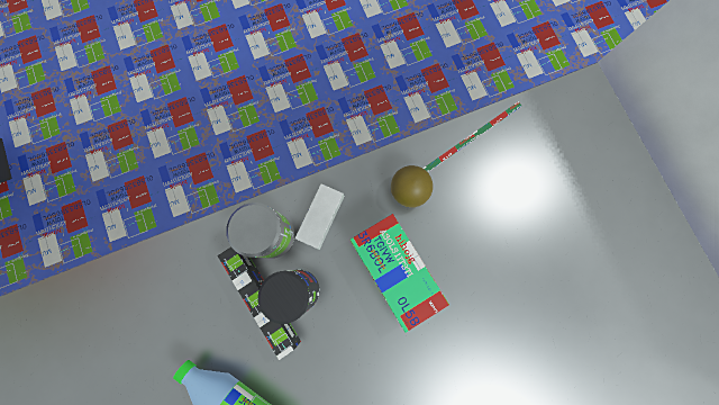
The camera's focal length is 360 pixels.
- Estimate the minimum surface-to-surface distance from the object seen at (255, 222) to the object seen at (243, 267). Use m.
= 0.012
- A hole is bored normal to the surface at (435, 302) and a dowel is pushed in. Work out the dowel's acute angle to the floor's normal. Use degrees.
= 0
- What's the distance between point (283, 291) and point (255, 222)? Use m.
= 0.101
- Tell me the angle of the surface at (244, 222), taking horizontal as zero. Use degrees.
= 0
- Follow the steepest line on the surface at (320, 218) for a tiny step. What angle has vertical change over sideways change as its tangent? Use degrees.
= 0
